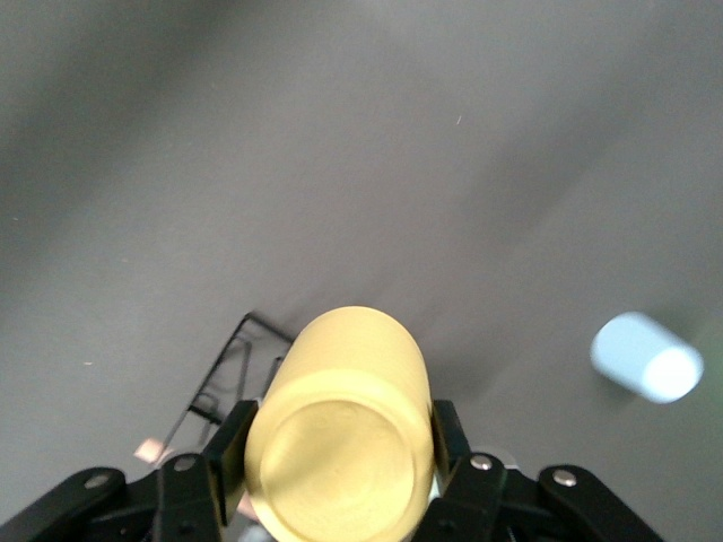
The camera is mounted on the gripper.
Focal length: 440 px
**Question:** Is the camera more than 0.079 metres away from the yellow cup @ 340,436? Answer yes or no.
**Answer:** Yes

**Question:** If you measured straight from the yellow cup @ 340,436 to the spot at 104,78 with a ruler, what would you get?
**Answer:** It's about 0.453 metres.

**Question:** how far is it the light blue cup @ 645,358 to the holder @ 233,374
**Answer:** It's about 0.442 metres.

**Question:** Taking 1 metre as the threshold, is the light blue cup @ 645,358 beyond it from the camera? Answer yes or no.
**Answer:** No

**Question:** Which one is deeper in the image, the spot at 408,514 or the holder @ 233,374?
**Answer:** The more distant is the holder @ 233,374.

